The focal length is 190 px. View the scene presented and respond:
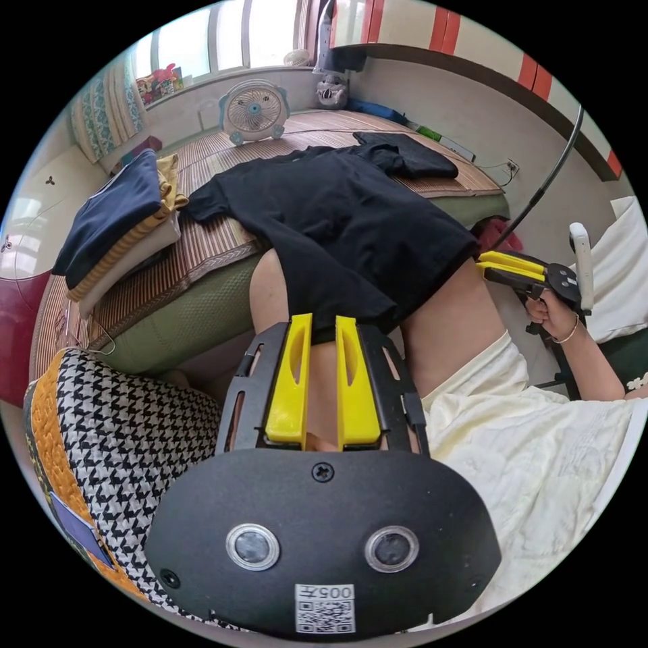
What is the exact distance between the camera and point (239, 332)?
1.335 feet

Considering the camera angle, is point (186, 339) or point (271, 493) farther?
point (186, 339)

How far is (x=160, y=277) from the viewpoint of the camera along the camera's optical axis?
1.046ft

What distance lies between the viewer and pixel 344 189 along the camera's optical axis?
0.414m

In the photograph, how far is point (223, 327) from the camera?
36.4 centimetres

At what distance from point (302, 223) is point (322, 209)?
2.66 inches

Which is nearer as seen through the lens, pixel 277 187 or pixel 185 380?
pixel 277 187

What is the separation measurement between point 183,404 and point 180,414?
0.110ft

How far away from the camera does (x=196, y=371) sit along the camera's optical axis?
0.575 metres

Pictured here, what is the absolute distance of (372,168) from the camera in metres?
0.458

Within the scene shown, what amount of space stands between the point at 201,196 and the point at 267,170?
206 millimetres

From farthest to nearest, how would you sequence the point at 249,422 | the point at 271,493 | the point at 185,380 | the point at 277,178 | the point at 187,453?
1. the point at 185,380
2. the point at 277,178
3. the point at 187,453
4. the point at 249,422
5. the point at 271,493

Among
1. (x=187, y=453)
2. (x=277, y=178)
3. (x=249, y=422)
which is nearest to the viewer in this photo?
(x=249, y=422)

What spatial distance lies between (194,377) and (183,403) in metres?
0.225

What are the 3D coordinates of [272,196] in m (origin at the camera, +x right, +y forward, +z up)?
(-0.127, 0.381, 0.313)

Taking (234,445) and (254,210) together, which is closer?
(234,445)

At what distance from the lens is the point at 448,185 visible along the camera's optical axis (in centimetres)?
50.2

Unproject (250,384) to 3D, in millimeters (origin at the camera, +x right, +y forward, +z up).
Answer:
(-33, 77, -25)

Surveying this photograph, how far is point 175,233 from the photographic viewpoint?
0.281 meters

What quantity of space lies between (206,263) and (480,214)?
1050 millimetres

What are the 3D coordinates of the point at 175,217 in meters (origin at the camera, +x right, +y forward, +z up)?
(-0.319, 0.287, 0.234)

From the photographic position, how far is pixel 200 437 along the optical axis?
1.299 ft
